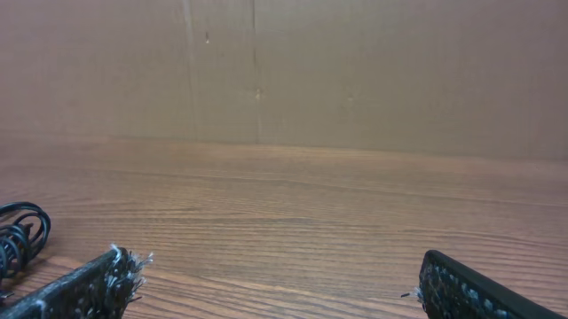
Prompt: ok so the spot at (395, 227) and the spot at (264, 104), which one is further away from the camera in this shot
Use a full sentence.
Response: Of the spot at (395, 227) and the spot at (264, 104), the more distant from the viewpoint is the spot at (264, 104).

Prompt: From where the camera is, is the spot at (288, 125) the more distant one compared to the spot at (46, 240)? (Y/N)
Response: Y.

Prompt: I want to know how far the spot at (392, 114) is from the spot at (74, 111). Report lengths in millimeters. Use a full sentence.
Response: The distance from the spot at (392, 114) to the spot at (74, 111) is 744 mm.

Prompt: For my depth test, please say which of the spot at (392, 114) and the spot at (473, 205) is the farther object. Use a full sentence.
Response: Out of the spot at (392, 114) and the spot at (473, 205), the one further from the camera is the spot at (392, 114).

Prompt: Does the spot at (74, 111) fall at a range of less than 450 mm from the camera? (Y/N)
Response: N.

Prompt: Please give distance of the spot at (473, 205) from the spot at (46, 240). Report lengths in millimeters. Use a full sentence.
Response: distance from the spot at (473, 205) to the spot at (46, 240) is roughly 575 mm

